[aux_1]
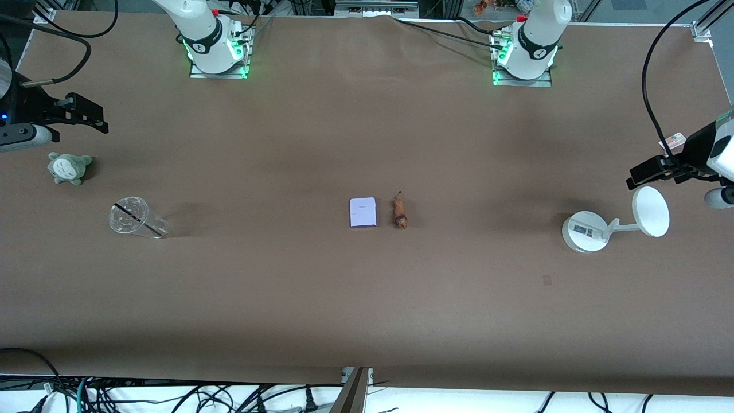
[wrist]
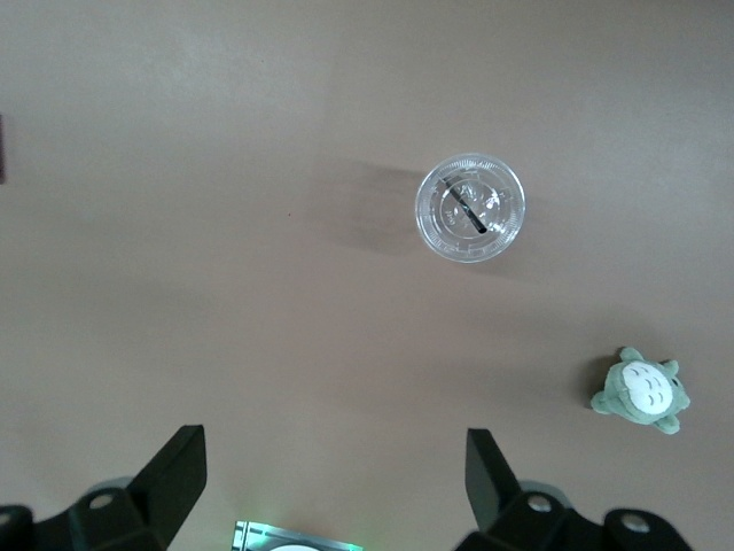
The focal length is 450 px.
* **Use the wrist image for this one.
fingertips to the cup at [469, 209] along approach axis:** 9.9 inches
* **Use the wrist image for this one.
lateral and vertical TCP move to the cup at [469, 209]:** Right 4.1 inches; up 3.7 inches
